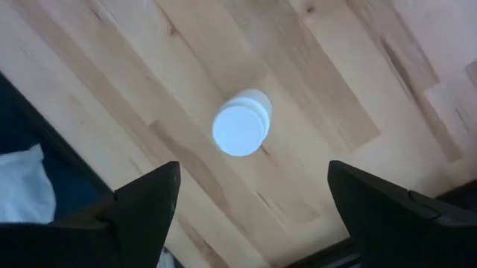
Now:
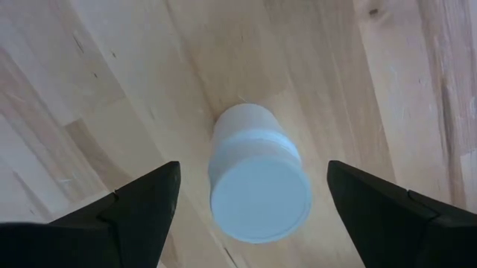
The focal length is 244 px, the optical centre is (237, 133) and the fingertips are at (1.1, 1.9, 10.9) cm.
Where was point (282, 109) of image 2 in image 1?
[271, 90]
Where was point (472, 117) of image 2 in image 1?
[420, 60]
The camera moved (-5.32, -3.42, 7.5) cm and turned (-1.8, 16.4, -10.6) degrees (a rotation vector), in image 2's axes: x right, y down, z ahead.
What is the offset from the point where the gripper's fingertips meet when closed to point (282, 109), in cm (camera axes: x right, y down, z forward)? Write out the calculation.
Same point in image 1: (271, 90)
Lens distortion: small
Corrected for the turn = (271, 90) rotated by (1.8, -16.4, 10.6) degrees = (209, 83)
Disparity in x = 209 − 282 = -73 px
Pixels from centre = 209 − 237 = -28 px
Depth = (focal length × move right − pixels from centre × move ahead) / disparity = (244 × (-5.32) − (-28) × 7.5) / (-73) = (-1298.08 − (-210)) / (-73) = -1088.08 / (-73) = 14.9 cm
Right of the camera = (x − centre x) × depth / focal length = (282 − 237) × 14.9 / 244 = 2.7 cm
Down from the camera = (y − centre y) × depth / focal length = (109 − 133) × 14.9 / 244 = -1.5 cm
From the fingertips = (right, down, depth) − fingertips = (2.7, -1.5, 14.9) − (1.1, 1.9, 10.9) = (1.6, -3.4, 4.0) cm
If I closed now, would that point be between the fingertips? no
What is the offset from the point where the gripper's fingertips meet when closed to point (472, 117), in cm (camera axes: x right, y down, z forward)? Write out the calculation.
Same point in image 1: (420, 60)
Lens distortion: small
Corrected for the turn = (420, 60) rotated by (1.8, -16.4, 10.6) degrees = (338, 87)
Disparity in x = 338 − 472 = -134 px
Pixels from centre = 338 − 237 = 101 px
Depth = (focal length × move right − pixels from centre × move ahead) / disparity = (244 × (-5.32) − 101 × 7.5) / (-134) = (-1298.08 − 757.5) / (-134) = -2055.58 / (-134) = 15.3 cm
Right of the camera ≈ 15.0 cm
Down from the camera ≈ -1.1 cm
From the fingertips = (right, down, depth) − fingertips = (15.0, -1.1, 15.3) − (1.1, 1.9, 10.9) = (13.9, -3.0, 4.4) cm
If I closed now, would that point be between the fingertips? no
